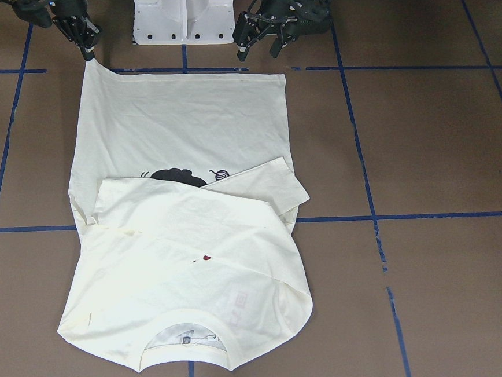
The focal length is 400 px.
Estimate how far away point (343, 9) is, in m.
1.120
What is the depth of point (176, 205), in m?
0.844
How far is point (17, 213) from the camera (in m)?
0.824
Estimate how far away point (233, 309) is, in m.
0.764
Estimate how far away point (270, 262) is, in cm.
80.1
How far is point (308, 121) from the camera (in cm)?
95.6
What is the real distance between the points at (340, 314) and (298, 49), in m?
0.658
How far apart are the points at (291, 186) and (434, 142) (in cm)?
37.5
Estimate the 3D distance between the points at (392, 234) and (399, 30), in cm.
57.9
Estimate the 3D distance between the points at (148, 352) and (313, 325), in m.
0.311
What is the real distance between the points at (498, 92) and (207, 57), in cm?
74.5
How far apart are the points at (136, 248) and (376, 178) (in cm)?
54.7
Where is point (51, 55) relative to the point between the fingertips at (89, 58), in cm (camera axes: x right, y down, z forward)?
-12.7, -3.4, 9.8
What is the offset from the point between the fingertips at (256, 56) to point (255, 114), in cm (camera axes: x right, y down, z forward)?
1.2, 10.1, 12.9
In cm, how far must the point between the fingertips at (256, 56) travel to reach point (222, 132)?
19.2
